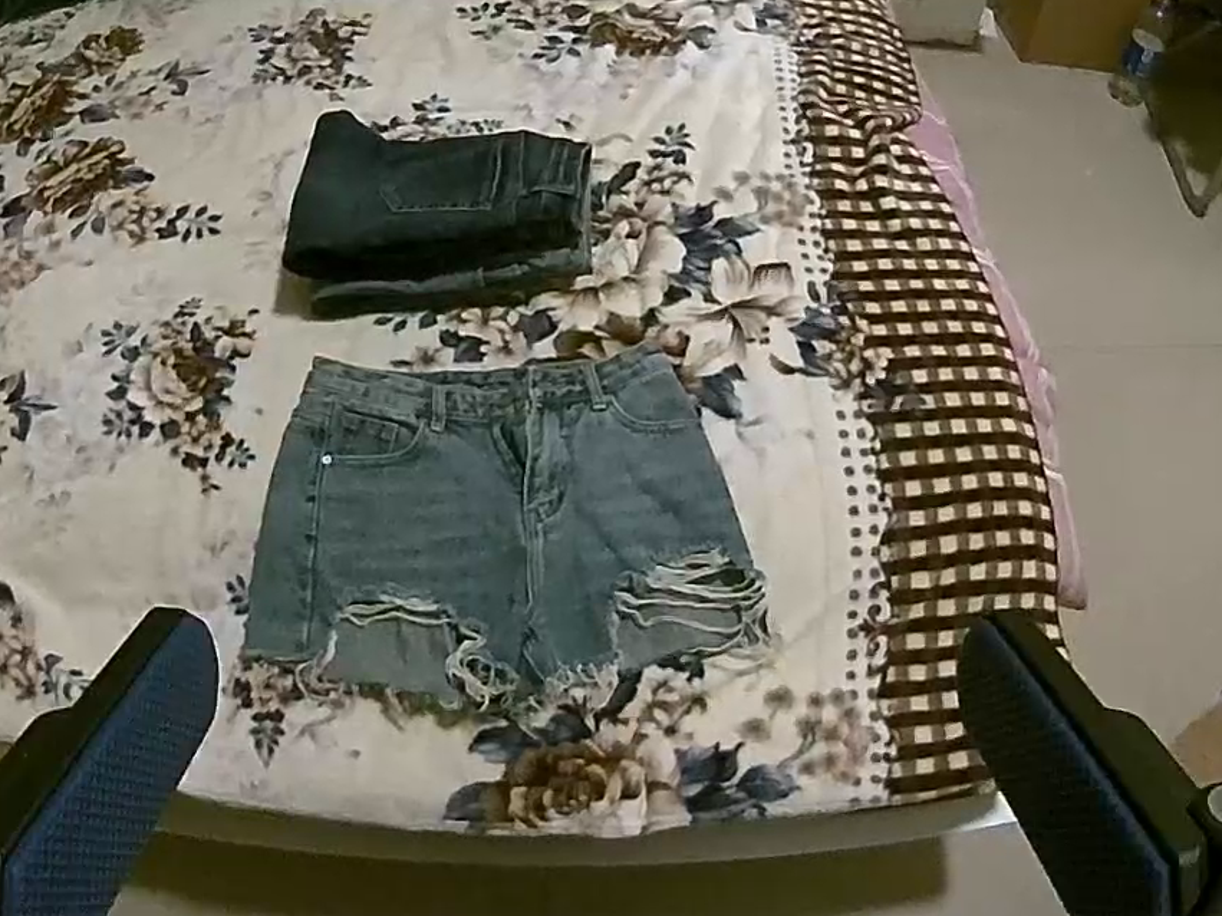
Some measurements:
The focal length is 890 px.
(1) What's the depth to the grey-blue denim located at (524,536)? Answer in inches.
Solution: approx. 29.2 inches
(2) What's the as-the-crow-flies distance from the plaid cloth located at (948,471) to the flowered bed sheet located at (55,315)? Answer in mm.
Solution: approx. 1044 millimetres
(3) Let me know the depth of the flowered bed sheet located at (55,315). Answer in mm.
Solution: approx. 998 millimetres
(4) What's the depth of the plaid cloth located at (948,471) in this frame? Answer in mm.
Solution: approx. 728 millimetres
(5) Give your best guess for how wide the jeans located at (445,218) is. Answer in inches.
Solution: approx. 7.4 inches
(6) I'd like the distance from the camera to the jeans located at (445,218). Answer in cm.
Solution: approx. 91.8 centimetres
